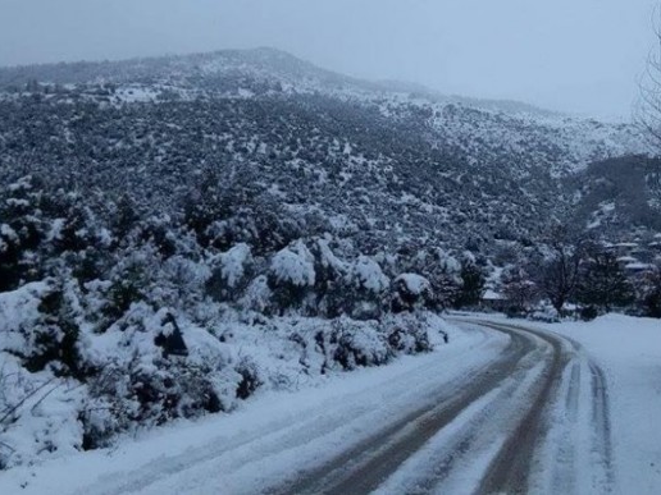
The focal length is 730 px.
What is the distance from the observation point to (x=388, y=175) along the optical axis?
7986cm

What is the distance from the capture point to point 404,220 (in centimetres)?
6825

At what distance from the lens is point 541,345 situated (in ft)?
94.6

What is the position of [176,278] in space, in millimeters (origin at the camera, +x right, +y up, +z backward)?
(-3735, -743, -17414)

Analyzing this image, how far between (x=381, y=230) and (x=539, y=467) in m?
50.5

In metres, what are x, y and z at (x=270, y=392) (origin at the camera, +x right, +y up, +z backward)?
(-1.05, -2.54, -12.71)

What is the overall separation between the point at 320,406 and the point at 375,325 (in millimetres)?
8868

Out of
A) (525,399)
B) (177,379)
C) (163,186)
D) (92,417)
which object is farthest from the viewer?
(163,186)

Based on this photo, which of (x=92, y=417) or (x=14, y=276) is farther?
(x=14, y=276)

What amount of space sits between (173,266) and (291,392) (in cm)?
662

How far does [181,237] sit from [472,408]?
12.5 meters

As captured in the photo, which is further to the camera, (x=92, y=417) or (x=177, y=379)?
(x=177, y=379)

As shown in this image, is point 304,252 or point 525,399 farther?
point 304,252

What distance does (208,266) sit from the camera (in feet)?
62.6

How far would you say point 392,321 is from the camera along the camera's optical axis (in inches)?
861

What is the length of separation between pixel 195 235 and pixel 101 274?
732 cm

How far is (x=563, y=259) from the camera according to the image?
204 ft

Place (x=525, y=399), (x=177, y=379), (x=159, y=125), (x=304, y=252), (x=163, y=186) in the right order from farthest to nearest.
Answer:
(x=159, y=125) > (x=163, y=186) > (x=304, y=252) > (x=525, y=399) > (x=177, y=379)

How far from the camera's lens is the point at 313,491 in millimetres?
6964

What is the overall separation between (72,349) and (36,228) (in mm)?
6826

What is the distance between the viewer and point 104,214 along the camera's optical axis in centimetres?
2042

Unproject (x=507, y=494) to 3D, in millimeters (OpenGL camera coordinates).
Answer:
(1730, -2416, -7178)

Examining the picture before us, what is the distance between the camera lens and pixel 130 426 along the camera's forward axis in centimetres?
908
